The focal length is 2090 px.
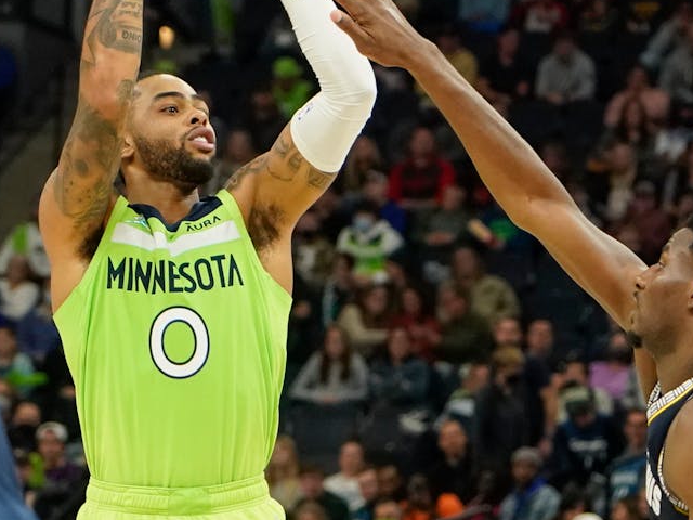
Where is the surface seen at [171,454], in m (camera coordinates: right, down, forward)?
(-0.49, 0.54, 5.81)

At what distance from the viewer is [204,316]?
19.4 feet

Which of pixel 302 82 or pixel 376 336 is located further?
pixel 302 82

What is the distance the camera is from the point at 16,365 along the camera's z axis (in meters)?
15.9

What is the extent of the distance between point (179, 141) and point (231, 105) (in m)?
13.6

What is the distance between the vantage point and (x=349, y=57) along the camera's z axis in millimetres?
6191

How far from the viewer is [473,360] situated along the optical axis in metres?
15.8

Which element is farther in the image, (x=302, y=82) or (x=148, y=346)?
(x=302, y=82)

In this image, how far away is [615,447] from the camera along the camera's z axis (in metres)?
14.2

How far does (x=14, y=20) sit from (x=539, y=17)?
5572 millimetres

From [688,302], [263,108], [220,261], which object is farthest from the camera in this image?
[263,108]

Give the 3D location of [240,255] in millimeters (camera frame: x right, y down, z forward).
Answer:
(-305, -14, 6060)

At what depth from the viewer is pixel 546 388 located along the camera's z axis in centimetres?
1466

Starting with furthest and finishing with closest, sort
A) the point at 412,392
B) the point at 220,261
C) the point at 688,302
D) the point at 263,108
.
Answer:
the point at 263,108
the point at 412,392
the point at 220,261
the point at 688,302

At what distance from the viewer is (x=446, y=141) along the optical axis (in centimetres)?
1824

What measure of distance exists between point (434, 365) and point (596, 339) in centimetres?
129

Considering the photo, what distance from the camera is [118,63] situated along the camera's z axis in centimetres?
576

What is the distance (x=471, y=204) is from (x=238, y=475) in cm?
1185

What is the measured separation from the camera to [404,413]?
15247 mm

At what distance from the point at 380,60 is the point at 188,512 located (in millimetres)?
1362

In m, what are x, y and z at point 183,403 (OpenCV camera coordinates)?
(-0.45, 0.40, 5.81)

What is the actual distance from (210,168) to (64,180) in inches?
18.9

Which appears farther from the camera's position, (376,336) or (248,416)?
(376,336)
